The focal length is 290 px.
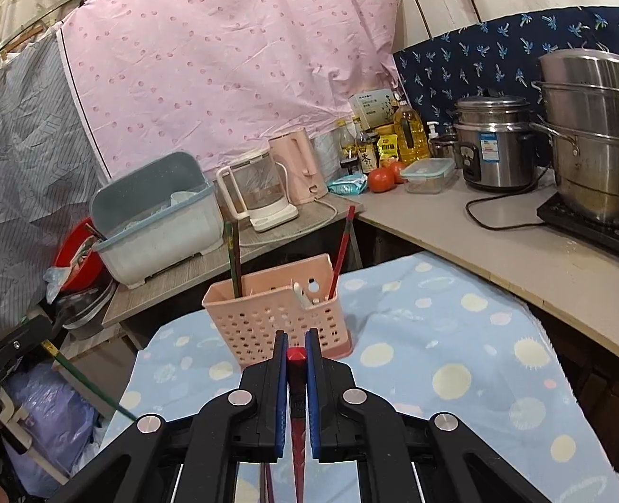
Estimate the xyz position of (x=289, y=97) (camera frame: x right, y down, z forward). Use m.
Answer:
(-0.070, -0.594, 1.019)

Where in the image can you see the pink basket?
(277, 324)

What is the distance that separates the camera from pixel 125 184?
792mm

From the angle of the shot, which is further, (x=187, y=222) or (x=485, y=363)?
(x=187, y=222)

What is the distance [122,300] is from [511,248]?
98.2 cm

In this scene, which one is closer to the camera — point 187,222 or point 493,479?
point 493,479

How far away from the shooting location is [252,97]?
0.966 m

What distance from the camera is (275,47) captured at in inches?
36.76

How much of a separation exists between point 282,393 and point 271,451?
21 mm

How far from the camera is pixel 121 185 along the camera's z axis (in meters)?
0.787

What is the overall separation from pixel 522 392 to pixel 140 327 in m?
0.899

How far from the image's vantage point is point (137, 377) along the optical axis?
49.1 centimetres

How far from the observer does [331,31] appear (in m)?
0.966

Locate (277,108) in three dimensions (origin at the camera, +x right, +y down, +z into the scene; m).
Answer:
(-0.114, -0.541, 1.019)

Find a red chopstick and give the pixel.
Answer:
[297,428]

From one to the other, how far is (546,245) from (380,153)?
2.481 ft

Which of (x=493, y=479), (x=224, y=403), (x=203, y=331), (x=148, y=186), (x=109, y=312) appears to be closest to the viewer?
(x=493, y=479)

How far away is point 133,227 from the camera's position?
69.0 cm

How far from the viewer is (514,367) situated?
296mm
